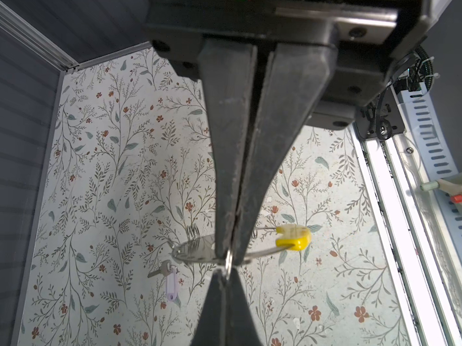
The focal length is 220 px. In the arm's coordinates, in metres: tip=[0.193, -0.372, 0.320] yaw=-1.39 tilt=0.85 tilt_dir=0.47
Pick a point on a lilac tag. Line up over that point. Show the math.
Lilac tag: at (170, 285)
Spot straight below the gripper: (276, 250)
Gap right in the image ≈ -0.193 m
Gap up in the image ≈ -0.056 m
Image right, in the arm's axes = (cos(yaw), sin(yaw)) = (cos(-1.39), sin(-1.39)) = (0.180, -0.984)
Image up, in the arm's axes = (-sin(yaw), cos(yaw)) = (0.984, 0.180)
Move = gap right × image right + gap up × image up = -0.193 × (0.180, -0.984) + (-0.056) × (0.984, 0.180) = (-0.090, 0.180) m
Goal = tip + move = (0.193, -0.372) + (-0.090, 0.180) = (0.103, -0.192) m
Distance to move = √((-0.090)² + 0.180²) = 0.201 m
Lined up before the move (within 0.02 m)? 0.201 ≥ 0.02, so no
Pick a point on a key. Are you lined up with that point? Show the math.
Key: at (159, 270)
Spot straight below the gripper: (276, 250)
Gap right in the image ≈ -0.220 m
Gap up in the image ≈ -0.034 m
Image right, in the arm's axes = (cos(yaw), sin(yaw)) = (cos(-1.39), sin(-1.39)) = (0.180, -0.984)
Image up, in the arm's axes = (-sin(yaw), cos(yaw)) = (0.984, 0.180)
Move = gap right × image right + gap up × image up = -0.220 × (0.180, -0.984) + (-0.034) × (0.984, 0.180) = (-0.073, 0.210) m
Goal = tip + move = (0.193, -0.372) + (-0.073, 0.210) = (0.120, -0.162) m
Distance to move = √((-0.073)² + 0.210²) = 0.222 m
Lined up (within 0.02 m)? 0.222 ≥ 0.02, so no
